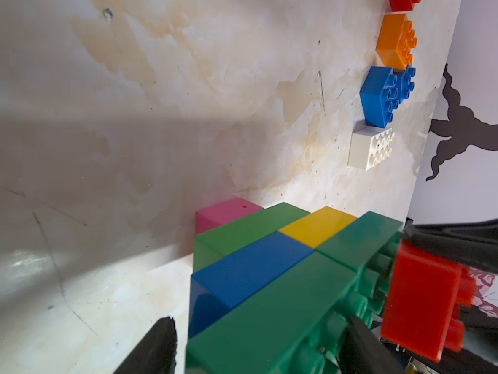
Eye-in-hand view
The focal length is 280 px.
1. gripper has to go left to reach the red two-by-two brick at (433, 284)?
No
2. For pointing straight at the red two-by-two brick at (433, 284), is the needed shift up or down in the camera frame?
up
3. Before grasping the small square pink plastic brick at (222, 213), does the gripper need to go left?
Yes
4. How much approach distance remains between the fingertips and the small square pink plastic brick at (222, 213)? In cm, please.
5.4
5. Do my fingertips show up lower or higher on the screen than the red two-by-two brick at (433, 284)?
Lower
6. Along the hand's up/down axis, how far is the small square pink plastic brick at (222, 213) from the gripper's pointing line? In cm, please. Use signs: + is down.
-1.0
